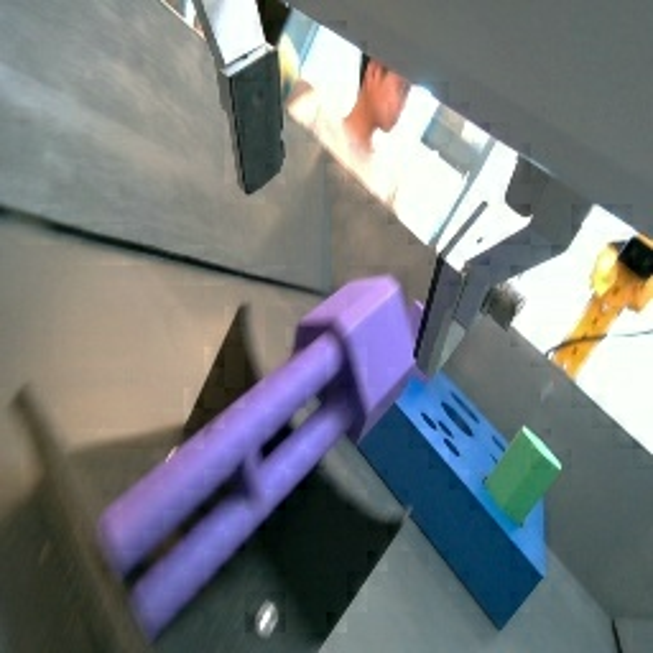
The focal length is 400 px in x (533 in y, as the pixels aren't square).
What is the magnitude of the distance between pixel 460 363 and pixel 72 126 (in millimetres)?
506

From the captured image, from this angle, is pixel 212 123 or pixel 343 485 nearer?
pixel 343 485

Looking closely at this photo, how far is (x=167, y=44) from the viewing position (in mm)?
410

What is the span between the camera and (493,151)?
127.6 centimetres

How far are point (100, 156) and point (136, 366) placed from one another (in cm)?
16.2

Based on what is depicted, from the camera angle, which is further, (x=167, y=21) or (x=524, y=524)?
(x=167, y=21)

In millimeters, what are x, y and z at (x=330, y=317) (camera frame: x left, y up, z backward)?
(-5, 3, -191)

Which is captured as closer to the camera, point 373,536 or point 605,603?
point 373,536

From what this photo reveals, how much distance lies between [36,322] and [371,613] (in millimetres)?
235

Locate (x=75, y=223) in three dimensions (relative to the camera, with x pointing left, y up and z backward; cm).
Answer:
(19.0, 6.0, -30.8)

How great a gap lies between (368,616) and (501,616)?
14.1cm

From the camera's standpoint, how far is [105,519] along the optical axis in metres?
0.13

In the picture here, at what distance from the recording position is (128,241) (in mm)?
348

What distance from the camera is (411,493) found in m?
0.34

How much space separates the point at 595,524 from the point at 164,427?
1.709 feet

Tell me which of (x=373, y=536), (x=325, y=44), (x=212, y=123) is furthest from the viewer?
(x=325, y=44)

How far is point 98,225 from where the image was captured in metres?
0.32

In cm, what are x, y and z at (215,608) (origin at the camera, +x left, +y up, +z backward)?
(4.5, -9.2, -17.1)

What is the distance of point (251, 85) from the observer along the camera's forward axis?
0.450 feet

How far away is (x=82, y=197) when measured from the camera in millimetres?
316

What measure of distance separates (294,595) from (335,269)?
19.90 inches

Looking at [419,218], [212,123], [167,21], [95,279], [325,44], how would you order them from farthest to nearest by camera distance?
1. [325,44]
2. [419,218]
3. [212,123]
4. [167,21]
5. [95,279]

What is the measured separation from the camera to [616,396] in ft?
3.51
